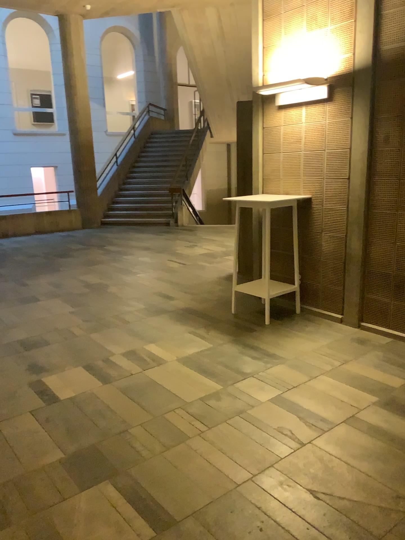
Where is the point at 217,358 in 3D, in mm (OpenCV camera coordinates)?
(123, 744, 3527)

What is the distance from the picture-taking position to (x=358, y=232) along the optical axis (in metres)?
3.91

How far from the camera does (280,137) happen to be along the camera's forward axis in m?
4.45

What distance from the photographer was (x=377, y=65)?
3541mm

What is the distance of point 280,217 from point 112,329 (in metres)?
1.98

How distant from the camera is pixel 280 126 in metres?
4.43

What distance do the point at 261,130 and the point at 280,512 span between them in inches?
143

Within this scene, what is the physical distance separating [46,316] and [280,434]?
292 cm

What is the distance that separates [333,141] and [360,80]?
0.53m

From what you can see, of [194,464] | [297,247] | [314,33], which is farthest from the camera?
[297,247]

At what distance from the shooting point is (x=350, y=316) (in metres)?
4.10

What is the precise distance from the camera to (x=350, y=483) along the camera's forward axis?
2127 mm

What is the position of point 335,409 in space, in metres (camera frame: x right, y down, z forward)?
(0.82, 0.89, 2.74)

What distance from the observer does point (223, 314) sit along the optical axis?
453cm

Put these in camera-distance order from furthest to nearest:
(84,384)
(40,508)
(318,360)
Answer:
(318,360)
(84,384)
(40,508)

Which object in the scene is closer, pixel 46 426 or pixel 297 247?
pixel 46 426

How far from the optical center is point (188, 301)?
493 centimetres

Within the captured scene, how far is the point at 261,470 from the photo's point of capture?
7.32 feet

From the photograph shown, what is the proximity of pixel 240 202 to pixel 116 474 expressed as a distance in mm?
2730

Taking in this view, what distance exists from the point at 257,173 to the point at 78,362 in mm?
2686

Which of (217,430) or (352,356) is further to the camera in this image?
(352,356)

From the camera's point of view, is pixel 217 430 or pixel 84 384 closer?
pixel 217 430

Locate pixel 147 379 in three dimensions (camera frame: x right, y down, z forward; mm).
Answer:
(-387, 829, 3211)
